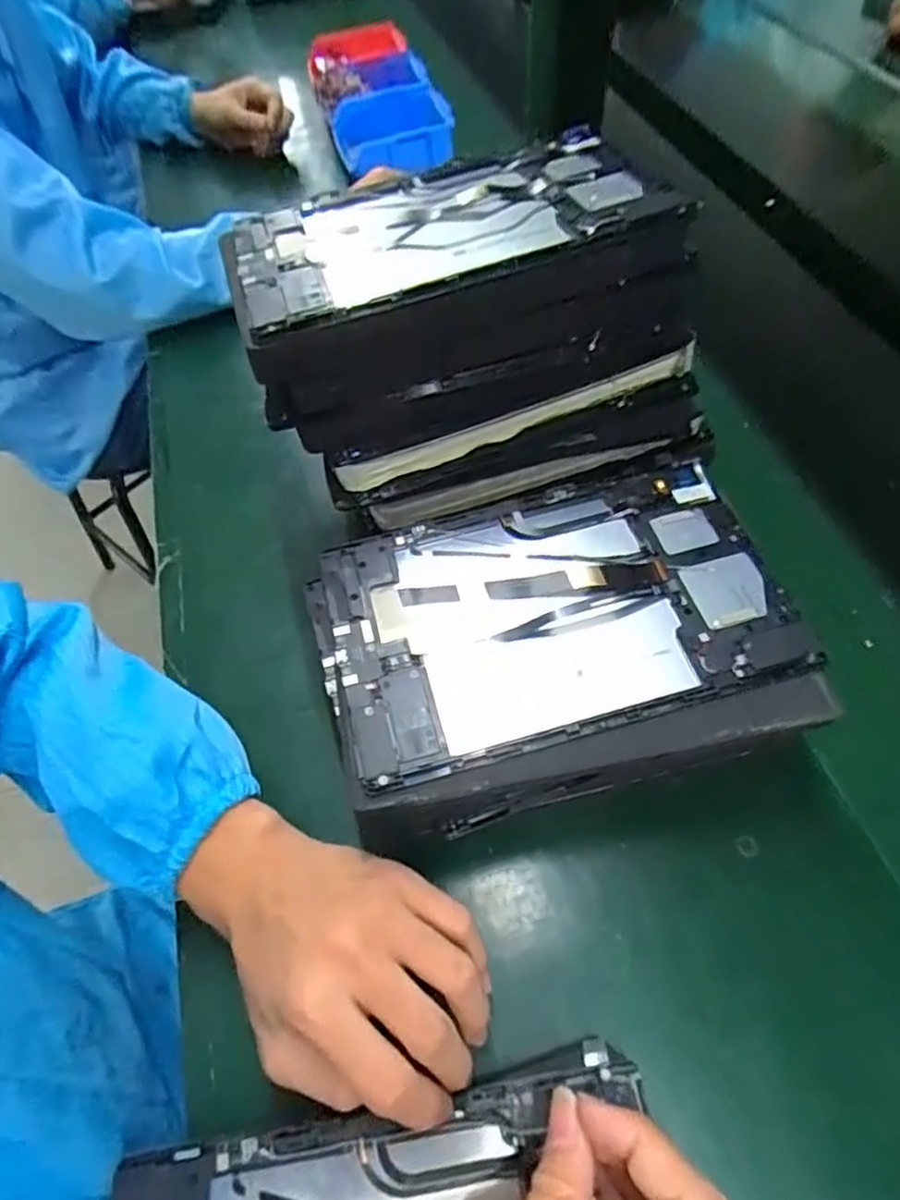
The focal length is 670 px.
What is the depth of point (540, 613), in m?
0.361
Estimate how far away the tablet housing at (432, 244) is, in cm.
39.1
